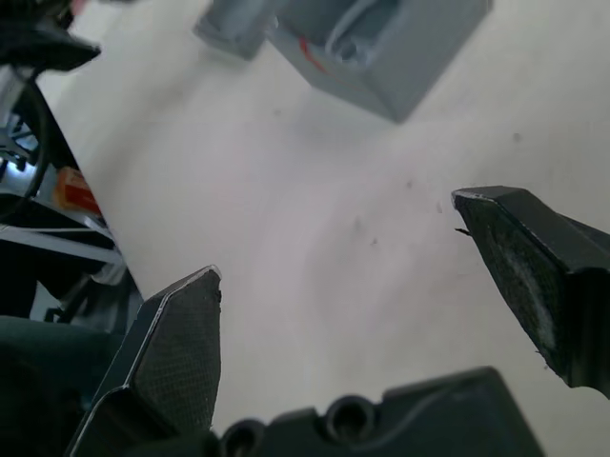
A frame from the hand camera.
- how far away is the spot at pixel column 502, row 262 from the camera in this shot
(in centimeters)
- Depth: 8.3 centimeters.
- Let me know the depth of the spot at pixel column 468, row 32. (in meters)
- Estimated at 0.183 meters.
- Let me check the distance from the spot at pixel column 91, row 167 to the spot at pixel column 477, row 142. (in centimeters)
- I'd say 27.5 centimeters.
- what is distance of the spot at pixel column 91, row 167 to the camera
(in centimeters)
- It's about 29.0 centimeters away.
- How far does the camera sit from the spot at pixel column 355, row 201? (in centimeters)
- Roughly 17.5 centimeters from the viewpoint.
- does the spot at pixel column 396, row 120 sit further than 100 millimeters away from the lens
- yes
